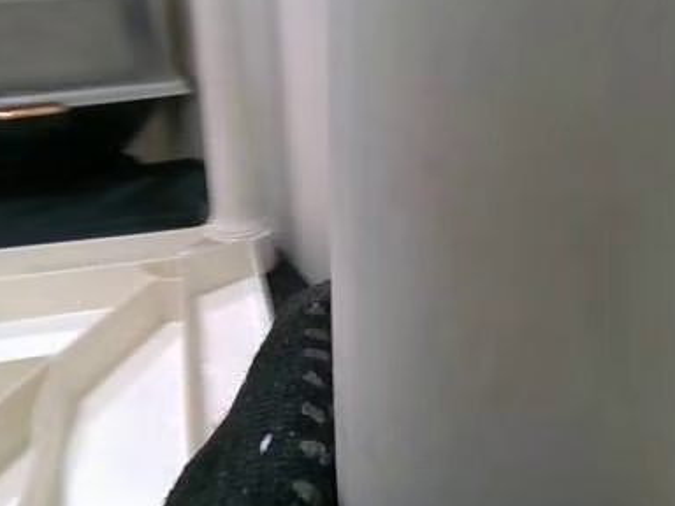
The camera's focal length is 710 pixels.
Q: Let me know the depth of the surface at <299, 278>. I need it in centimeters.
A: About 50.6 centimeters.
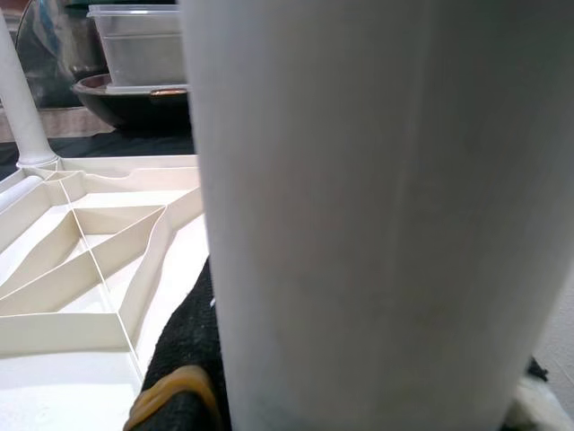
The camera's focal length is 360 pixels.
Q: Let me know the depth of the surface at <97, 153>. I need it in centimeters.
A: About 49.8 centimeters.
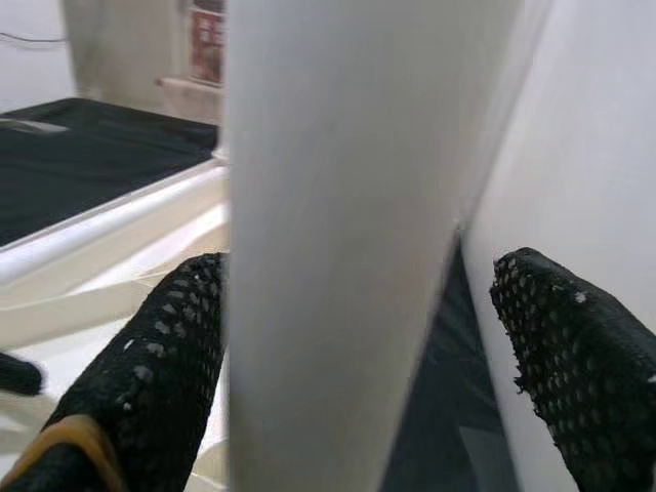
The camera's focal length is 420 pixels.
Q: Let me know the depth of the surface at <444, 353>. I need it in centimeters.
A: About 36.7 centimeters.
